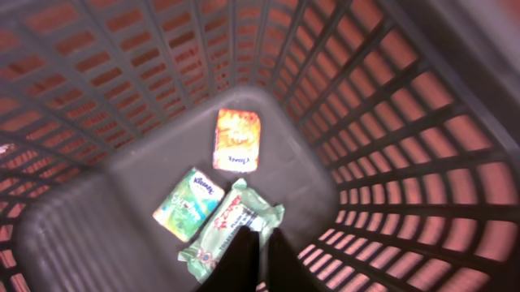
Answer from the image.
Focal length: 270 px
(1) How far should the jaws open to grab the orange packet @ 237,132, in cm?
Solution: around 5.7 cm
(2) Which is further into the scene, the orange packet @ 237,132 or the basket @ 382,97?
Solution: the orange packet
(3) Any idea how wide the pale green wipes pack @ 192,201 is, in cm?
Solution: around 5.1 cm
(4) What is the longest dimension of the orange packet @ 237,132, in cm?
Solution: around 8.3 cm
